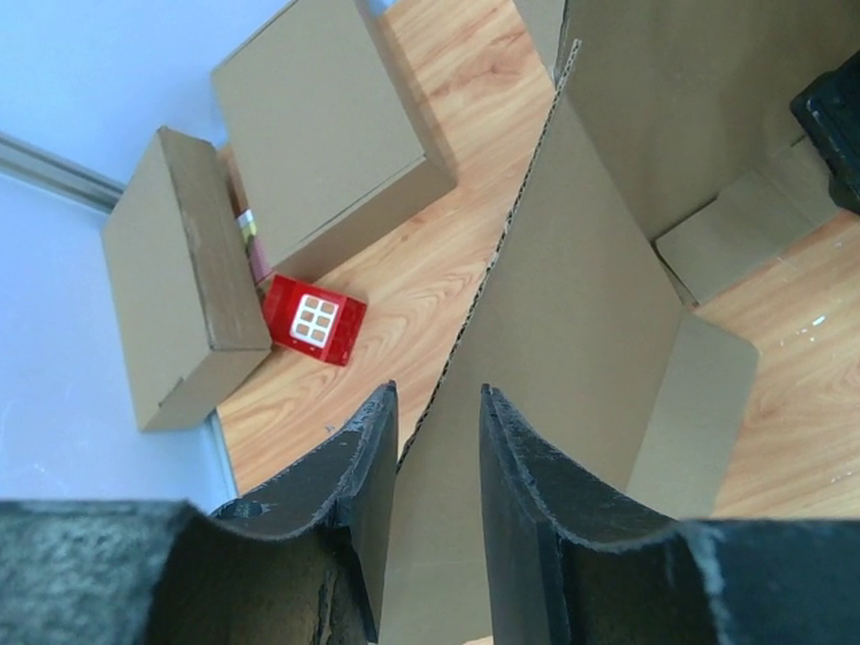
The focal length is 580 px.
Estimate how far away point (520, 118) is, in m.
0.521
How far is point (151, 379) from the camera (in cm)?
58.0
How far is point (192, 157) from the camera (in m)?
0.602
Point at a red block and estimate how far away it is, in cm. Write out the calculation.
Location: (315, 320)
Edge pixels: (299, 351), (321, 287)
Size in pixels = √((321 - 299)² + (351 - 287)²) = 68 px
Physical size ≈ 6.4 cm
Depth = focal length × physical size / size in pixels = 580 × 6.4 / 68 = 54.6 cm
